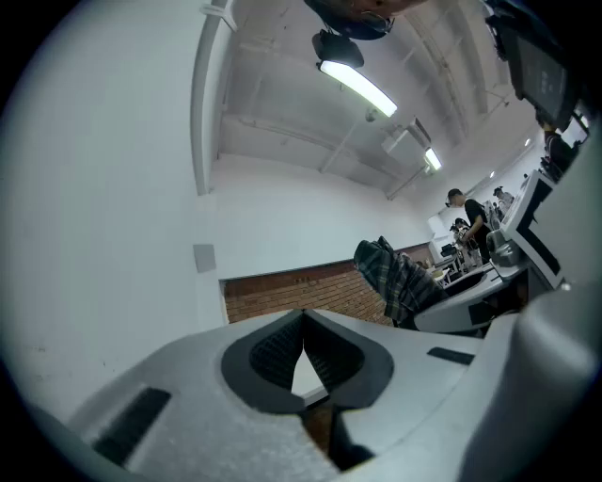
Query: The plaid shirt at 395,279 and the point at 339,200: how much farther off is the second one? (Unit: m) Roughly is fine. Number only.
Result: 2.2
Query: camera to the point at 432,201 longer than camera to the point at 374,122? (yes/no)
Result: Yes
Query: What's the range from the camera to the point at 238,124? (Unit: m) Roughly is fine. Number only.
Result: 1.5
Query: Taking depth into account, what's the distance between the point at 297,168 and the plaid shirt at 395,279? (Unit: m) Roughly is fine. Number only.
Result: 2.5
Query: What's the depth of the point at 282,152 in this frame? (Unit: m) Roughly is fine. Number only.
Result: 2.0
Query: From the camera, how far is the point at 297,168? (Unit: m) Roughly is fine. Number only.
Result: 2.3
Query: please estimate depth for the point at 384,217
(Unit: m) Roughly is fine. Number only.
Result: 2.8
